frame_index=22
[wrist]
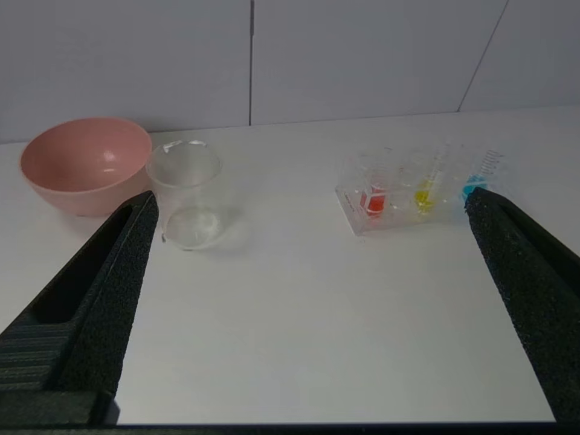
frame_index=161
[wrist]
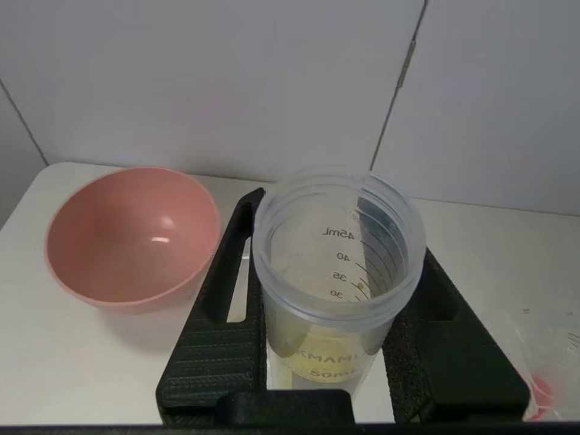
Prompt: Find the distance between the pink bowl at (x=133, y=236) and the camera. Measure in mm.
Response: 407

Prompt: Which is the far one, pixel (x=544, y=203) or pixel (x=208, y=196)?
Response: pixel (x=544, y=203)

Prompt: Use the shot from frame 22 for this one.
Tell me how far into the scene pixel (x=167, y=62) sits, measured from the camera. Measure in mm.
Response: 532

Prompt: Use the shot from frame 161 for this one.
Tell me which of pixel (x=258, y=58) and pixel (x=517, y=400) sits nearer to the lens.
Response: pixel (x=517, y=400)

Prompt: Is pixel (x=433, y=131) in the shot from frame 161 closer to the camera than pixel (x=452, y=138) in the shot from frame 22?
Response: yes

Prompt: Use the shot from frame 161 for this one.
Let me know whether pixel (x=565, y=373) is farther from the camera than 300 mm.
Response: yes

